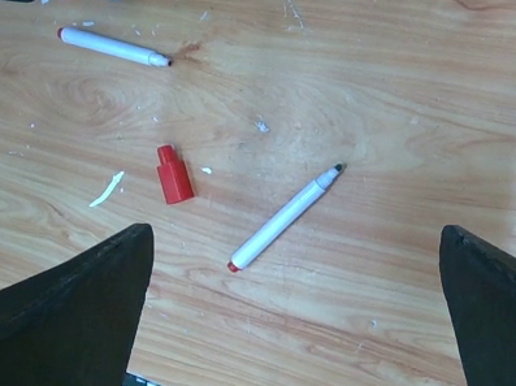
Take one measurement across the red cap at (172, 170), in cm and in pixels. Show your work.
True size ≈ 3.5 cm
Endpoints: (165, 144), (181, 202)
Apparent size = √((181 − 165)² + (202 − 144)²) = 60 px
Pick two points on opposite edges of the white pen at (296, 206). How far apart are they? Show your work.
True size ≈ 8.7 cm
Endpoints: (229, 269), (341, 165)
Apparent size = √((341 − 229)² + (269 − 165)²) = 153 px
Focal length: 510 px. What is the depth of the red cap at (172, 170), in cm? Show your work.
Distance from the camera = focal length × true size / apparent size = 510 × 3.5 / 60 = 29.8 cm
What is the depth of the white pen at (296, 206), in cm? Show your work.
Distance from the camera = focal length × true size / apparent size = 510 × 8.7 / 153 = 29.0 cm
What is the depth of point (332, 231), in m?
0.275
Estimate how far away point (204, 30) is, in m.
0.296
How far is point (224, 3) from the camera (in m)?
0.292
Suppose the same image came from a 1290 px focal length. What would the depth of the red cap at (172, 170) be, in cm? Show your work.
Distance from the camera = focal length × true size / apparent size = 1290 × 3.5 / 60 = 75.2 cm
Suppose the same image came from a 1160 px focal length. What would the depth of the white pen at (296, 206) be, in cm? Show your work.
Distance from the camera = focal length × true size / apparent size = 1160 × 8.7 / 153 = 66.0 cm
